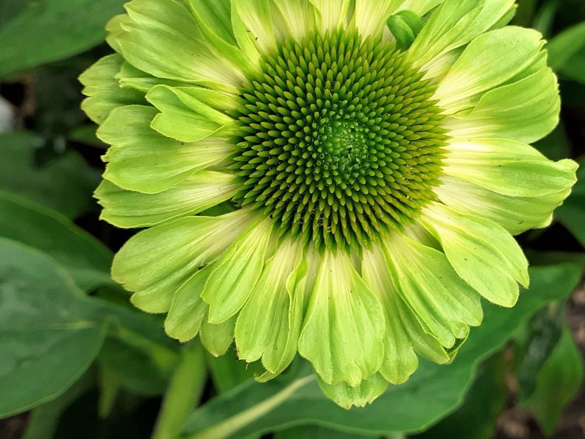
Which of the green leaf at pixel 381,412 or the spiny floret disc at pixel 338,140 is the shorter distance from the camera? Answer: The spiny floret disc.
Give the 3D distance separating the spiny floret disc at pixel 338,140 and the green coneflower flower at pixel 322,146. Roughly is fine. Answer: 3 millimetres.
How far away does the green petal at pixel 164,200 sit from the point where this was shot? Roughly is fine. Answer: 149 millimetres.
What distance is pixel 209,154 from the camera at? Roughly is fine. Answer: 157 millimetres.
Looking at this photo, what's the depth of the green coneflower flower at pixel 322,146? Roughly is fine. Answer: 163 millimetres.
